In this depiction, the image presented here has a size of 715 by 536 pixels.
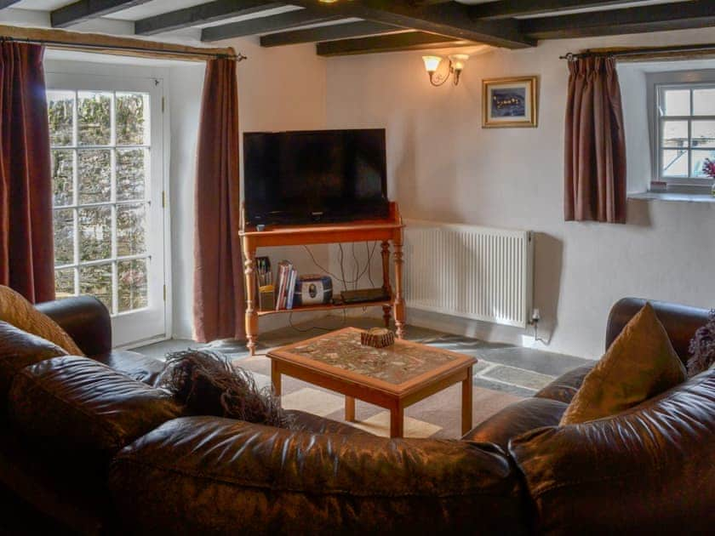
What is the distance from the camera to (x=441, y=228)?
17.5 ft

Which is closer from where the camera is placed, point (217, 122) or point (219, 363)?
point (219, 363)

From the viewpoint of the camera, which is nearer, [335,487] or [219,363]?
[335,487]

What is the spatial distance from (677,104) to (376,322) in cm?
256

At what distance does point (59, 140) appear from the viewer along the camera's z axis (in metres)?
4.56

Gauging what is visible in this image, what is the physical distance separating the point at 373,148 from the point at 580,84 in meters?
1.42

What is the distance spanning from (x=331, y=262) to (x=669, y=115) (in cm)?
262

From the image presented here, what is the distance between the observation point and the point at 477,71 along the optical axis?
5070mm

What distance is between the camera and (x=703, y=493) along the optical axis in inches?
53.7

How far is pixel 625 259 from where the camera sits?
4.62 meters

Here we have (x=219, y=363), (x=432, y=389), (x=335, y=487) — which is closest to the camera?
(x=335, y=487)

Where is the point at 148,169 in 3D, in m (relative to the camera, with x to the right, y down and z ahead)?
(-1.39, -0.66, 5.12)

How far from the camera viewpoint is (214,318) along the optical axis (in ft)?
16.8

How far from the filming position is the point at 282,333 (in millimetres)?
5531

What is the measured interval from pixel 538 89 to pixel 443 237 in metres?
1.18

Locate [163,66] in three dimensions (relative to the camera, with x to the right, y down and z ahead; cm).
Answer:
(-128, -133, 507)

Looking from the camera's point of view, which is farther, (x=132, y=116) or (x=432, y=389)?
(x=132, y=116)

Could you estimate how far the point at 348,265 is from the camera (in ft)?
19.4

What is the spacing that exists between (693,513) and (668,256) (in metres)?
3.38

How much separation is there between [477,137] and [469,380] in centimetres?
226

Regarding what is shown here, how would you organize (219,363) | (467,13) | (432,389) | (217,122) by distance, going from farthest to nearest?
(217,122) > (467,13) > (432,389) > (219,363)

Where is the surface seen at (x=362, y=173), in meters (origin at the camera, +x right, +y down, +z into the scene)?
(0.03, -0.64, 5.22)

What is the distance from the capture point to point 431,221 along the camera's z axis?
544cm
